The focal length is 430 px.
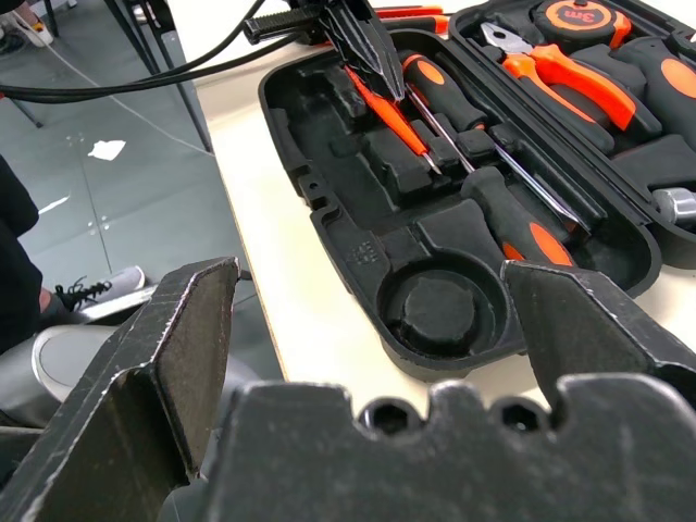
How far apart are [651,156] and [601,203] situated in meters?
0.050

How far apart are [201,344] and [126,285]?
115.2 centimetres

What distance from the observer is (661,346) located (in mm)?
62

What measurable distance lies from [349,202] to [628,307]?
0.198m

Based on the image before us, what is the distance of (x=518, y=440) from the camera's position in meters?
0.046

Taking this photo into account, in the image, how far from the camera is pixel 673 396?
0.052 metres

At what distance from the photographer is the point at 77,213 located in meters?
1.313

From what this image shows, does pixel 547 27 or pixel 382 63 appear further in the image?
pixel 547 27

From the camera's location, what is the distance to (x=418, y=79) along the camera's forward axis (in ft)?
0.959

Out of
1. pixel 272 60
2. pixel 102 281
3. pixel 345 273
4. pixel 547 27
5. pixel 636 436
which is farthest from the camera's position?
pixel 102 281

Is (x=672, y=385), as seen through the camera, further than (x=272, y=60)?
No

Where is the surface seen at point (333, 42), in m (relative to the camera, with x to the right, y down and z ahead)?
(-0.008, -0.152, 0.303)

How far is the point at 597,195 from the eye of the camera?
222 mm

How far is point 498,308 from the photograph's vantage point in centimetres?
19.7

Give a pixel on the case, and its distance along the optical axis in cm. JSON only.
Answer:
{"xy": [436, 219], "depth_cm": 22.4}

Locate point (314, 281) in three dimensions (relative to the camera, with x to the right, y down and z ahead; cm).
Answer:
(-1.6, 1.2, 23.6)

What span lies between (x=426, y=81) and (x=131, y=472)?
0.284 meters

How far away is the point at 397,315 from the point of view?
207mm
